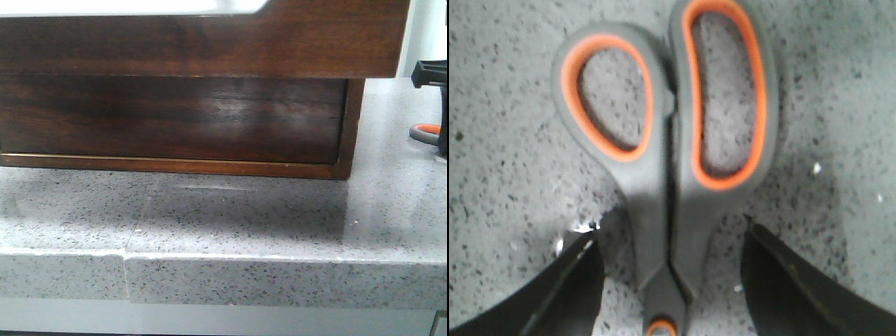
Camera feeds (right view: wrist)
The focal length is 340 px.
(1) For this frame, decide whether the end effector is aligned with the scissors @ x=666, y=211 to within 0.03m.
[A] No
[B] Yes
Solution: [B] Yes
